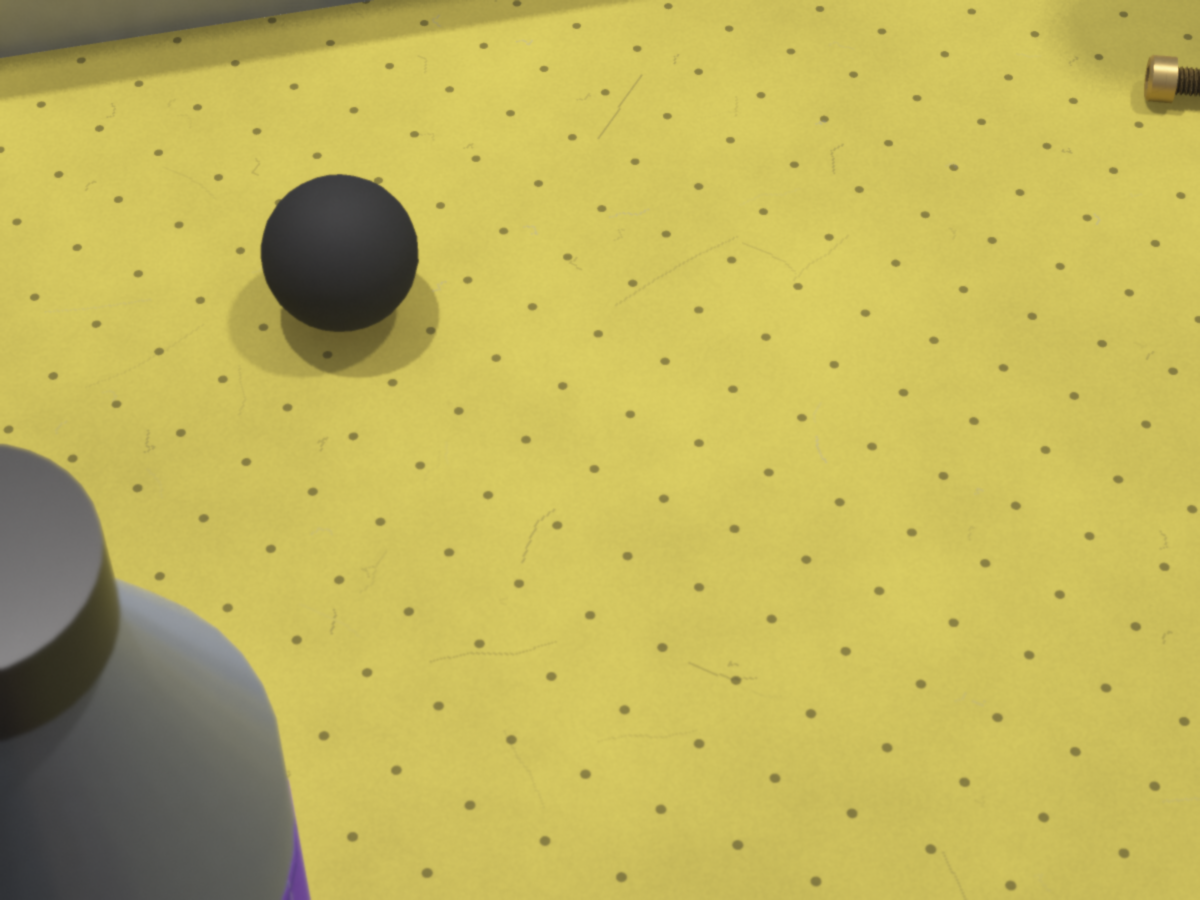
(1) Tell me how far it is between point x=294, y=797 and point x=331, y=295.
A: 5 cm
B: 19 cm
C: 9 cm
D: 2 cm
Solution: C: 9 cm
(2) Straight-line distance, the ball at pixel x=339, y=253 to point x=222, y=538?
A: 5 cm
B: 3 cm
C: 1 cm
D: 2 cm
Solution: A: 5 cm
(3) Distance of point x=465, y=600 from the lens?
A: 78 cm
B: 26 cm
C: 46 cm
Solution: C: 46 cm
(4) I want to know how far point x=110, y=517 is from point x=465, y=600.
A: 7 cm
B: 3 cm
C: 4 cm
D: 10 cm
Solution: A: 7 cm
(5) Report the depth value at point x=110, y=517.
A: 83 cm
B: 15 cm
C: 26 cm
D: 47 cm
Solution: D: 47 cm
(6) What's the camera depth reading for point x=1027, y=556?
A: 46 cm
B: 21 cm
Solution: A: 46 cm
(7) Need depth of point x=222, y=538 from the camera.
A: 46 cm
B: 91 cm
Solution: A: 46 cm
